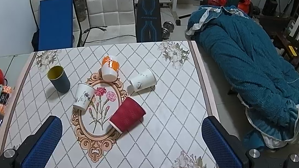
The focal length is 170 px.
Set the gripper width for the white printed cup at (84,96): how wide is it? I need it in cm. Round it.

Around 6 centimetres, I'd say.

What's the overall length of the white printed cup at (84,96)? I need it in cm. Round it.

Somewhere around 10 centimetres.

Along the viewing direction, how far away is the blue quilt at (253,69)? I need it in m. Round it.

Its depth is about 1.08 metres.

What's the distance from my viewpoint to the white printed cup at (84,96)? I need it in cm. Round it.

59 centimetres.

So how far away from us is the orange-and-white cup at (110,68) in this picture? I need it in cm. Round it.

That's 66 centimetres.

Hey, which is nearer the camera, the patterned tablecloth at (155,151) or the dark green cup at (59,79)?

Pretty sure it's the patterned tablecloth.

